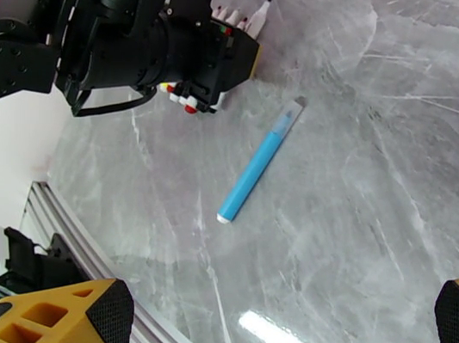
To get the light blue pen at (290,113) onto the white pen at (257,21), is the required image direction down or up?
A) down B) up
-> B
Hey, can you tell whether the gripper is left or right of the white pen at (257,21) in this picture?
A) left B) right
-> B
